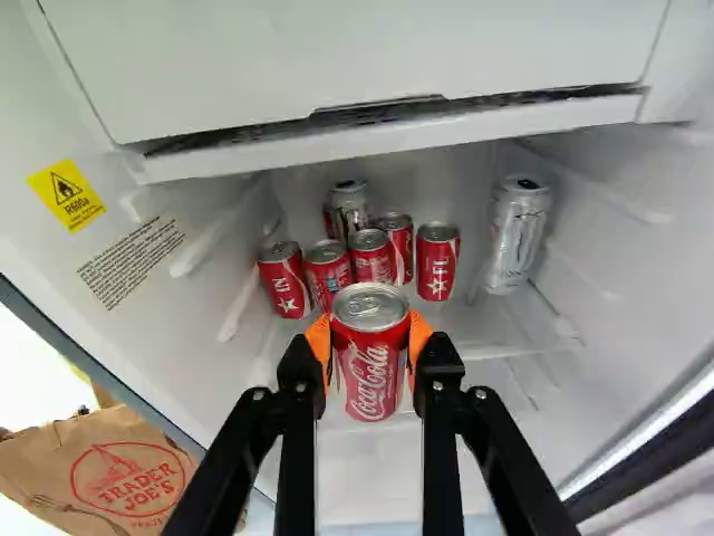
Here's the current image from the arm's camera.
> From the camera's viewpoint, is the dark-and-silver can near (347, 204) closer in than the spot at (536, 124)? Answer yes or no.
No
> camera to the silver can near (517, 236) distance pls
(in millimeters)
321
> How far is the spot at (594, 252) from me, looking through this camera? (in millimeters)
276
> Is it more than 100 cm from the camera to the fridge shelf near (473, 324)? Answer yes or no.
No
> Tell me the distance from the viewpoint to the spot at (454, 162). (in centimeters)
44.9
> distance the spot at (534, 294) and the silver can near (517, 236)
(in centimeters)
11.5
